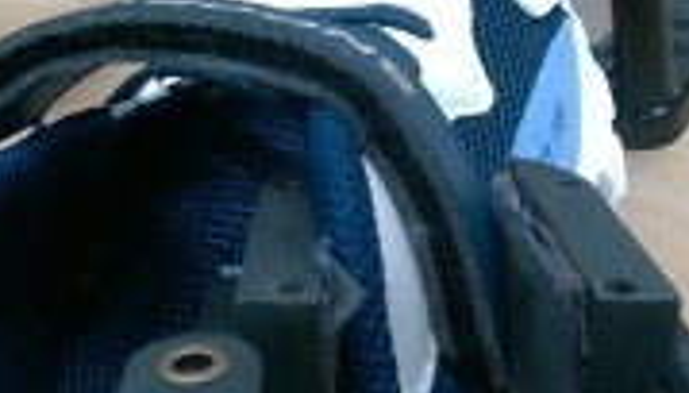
Q: Which would the camera see as farther away: the spot at pixel [475, 283] or the spot at pixel [109, 186]?
A: The spot at pixel [109, 186].
Q: Would you say the spot at pixel [671, 59] is behind the spot at pixel [186, 240], depth-wise, from the camera's view? Yes or no?
A: Yes.
Q: camera to the spot at pixel [640, 82] longer than camera to the spot at pixel [640, 352]? Yes or no?
A: Yes.
Q: Please tell me the depth of the spot at pixel [375, 317] as seen from the camera. (Unit: mm)
A: 85 mm.
Q: What distance separates the spot at pixel [640, 352] from the spot at pixel [186, 240] (mm)?
A: 67 mm.
